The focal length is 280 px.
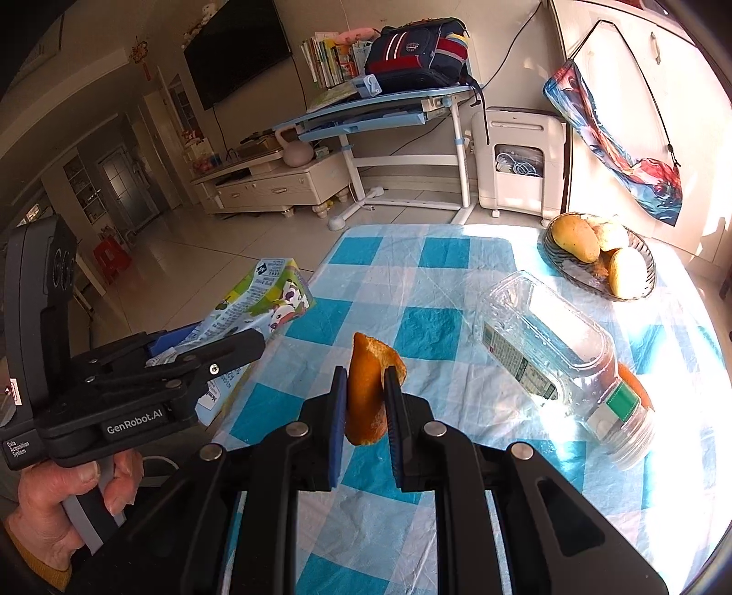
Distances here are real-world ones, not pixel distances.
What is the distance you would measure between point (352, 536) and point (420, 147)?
1.477m

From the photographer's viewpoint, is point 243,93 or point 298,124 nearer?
point 298,124

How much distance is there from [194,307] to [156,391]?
1.396 m

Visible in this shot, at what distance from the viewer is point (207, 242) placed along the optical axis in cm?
183.3

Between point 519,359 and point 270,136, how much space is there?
163.9 centimetres

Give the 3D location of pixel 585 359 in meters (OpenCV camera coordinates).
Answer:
(0.128, 0.031, 0.126)

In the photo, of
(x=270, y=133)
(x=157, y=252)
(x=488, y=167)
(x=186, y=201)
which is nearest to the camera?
(x=488, y=167)

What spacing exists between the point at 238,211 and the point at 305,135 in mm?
1161

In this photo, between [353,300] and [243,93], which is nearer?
[353,300]

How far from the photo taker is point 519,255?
0.275m

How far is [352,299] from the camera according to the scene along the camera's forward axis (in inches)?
11.52

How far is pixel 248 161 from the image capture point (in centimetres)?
146.2

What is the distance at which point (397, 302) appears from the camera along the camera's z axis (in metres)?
0.274

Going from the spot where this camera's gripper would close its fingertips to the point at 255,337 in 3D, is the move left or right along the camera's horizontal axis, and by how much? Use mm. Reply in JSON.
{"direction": "left", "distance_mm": 64}

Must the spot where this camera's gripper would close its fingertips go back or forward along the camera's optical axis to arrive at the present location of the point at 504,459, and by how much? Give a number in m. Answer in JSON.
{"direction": "back", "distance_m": 0.065}

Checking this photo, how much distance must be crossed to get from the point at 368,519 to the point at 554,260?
294mm

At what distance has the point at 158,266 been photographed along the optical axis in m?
1.908

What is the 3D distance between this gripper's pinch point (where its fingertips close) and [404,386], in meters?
0.088

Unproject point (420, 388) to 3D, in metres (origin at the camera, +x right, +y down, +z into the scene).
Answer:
(0.041, 0.062, 0.205)

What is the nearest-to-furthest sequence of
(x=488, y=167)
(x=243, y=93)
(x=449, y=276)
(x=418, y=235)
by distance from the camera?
1. (x=449, y=276)
2. (x=418, y=235)
3. (x=488, y=167)
4. (x=243, y=93)

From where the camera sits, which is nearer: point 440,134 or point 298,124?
point 298,124

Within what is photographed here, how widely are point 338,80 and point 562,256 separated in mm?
1331

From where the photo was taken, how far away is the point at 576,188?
2.512 feet

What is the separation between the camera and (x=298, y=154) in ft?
4.219

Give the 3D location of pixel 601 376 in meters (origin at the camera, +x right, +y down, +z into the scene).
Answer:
(0.136, 0.040, 0.116)

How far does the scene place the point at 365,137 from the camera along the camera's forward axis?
1356 mm

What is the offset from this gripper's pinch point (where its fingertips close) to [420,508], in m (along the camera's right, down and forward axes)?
(0.033, 0.090, 0.012)
